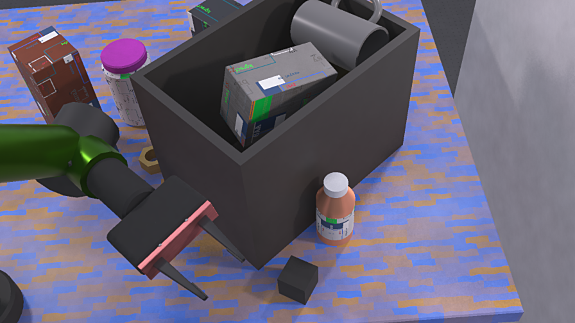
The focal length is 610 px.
| the jar seen at column 117, row 74 farther than the box seen at column 272, row 90 by | 192 millimeters |
| Euclidean distance point column 488, row 309 to the bottle seen at column 335, row 210 | 224 millimeters |
| the bottle seen at column 335, row 210 observed depth | 752 millimeters |
| the cube seen at column 298, row 279 camera range | 741 millimeters |
| point column 488, row 309 depth value | 745 millimeters |
| the box seen at column 272, row 90 → the jar seen at column 117, row 74 length | 304 millimeters |
